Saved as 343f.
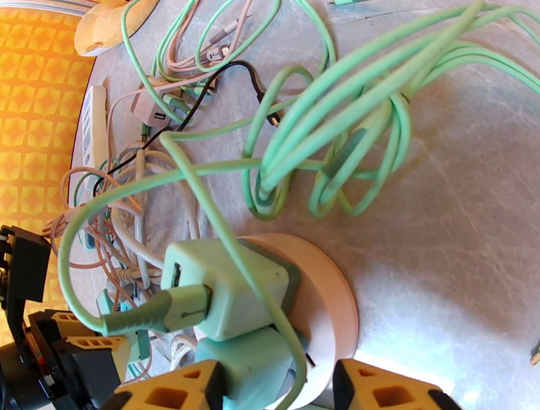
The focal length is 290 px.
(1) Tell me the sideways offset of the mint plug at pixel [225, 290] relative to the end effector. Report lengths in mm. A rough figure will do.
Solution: 19 millimeters left
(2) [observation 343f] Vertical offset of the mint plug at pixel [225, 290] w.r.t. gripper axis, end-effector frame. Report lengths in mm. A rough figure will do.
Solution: 25 millimeters up
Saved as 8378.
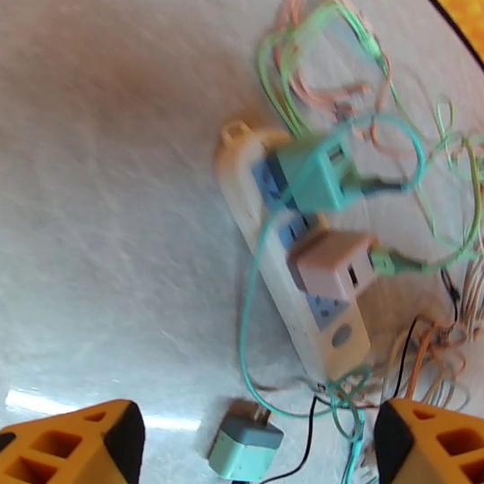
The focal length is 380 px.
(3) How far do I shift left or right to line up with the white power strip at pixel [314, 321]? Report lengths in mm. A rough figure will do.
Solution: 39 millimeters right
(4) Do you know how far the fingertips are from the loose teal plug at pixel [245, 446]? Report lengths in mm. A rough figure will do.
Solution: 164 millimeters
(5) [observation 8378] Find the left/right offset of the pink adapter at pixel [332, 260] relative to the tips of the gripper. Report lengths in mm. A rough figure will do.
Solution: 41 millimeters right
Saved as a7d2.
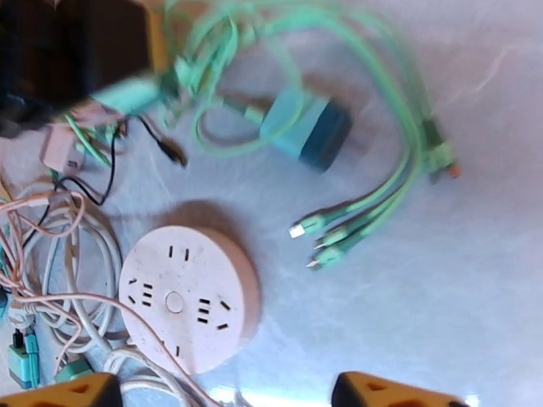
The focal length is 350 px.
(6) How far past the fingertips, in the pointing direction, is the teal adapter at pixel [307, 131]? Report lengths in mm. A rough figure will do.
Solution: 131 millimeters
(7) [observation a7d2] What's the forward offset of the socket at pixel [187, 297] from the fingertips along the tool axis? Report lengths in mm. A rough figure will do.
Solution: 109 millimeters
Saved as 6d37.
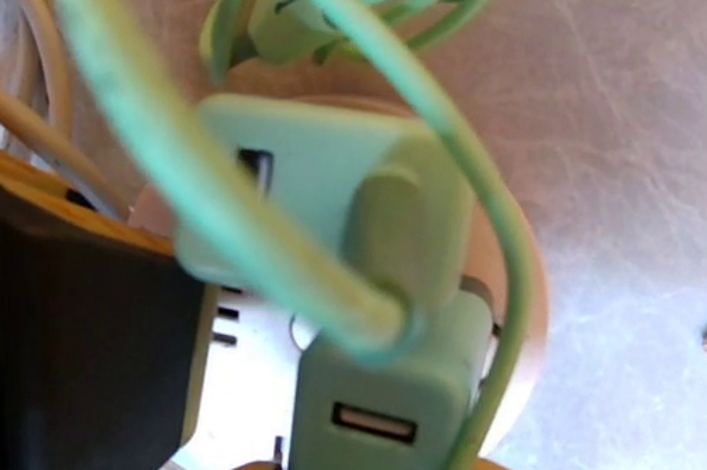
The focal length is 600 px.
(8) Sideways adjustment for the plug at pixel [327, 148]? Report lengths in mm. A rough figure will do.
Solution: 6 millimeters left
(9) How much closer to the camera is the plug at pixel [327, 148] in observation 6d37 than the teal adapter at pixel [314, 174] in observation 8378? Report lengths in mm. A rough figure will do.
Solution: 117 millimeters
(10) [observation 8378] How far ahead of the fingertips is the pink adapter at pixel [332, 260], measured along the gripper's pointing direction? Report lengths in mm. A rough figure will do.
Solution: 113 millimeters
